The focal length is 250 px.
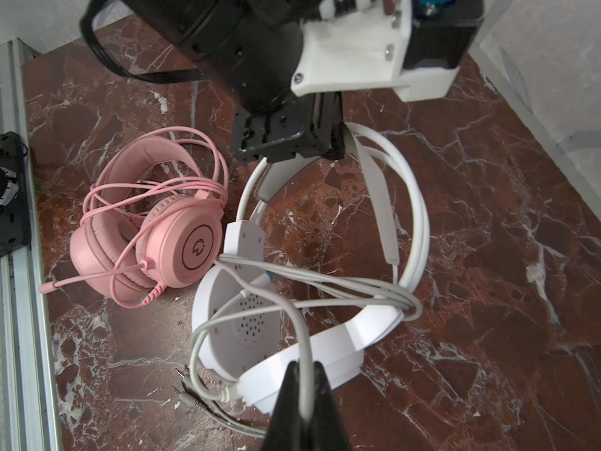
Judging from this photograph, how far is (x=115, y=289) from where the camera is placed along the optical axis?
0.27 meters

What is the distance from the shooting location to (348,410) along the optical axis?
28.7 cm

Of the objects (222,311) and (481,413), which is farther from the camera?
(481,413)

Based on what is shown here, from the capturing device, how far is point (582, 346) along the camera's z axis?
0.28m

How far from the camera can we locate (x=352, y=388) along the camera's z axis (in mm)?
292

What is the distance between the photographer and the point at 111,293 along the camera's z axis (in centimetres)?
25.0

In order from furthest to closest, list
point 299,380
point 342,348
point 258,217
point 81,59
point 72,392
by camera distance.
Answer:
1. point 81,59
2. point 72,392
3. point 258,217
4. point 342,348
5. point 299,380

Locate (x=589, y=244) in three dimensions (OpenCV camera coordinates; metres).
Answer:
(0.347, 0.021, 0.303)

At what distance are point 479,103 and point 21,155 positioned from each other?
2.381ft

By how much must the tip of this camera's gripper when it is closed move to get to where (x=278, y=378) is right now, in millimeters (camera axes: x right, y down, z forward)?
(-13, 38, 64)

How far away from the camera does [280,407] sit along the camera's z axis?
70mm

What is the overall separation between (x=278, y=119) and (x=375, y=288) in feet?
0.40

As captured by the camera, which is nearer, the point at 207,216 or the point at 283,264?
the point at 207,216

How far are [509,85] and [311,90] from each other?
0.41m

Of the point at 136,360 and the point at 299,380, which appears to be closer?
the point at 299,380

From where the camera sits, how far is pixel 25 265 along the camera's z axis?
37.7 centimetres

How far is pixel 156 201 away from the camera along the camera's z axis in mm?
382

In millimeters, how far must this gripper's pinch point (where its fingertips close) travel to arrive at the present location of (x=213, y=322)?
117

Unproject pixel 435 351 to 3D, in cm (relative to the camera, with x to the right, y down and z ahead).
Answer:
(15.6, 13.7, 29.3)

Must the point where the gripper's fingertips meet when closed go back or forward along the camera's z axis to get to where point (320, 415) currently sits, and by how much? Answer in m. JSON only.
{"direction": "back", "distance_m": 0.027}

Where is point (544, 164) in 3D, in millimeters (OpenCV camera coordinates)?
(321, -75, 334)

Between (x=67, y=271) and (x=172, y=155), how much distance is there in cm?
21.8

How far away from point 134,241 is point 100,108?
13.06 inches

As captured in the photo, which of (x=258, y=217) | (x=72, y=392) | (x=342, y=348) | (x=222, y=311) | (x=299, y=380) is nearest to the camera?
(x=299, y=380)

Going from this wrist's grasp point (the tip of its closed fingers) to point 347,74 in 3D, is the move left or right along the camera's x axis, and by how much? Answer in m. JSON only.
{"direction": "right", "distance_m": 0.026}

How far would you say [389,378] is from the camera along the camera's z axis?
290 millimetres

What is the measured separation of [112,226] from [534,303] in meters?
0.49
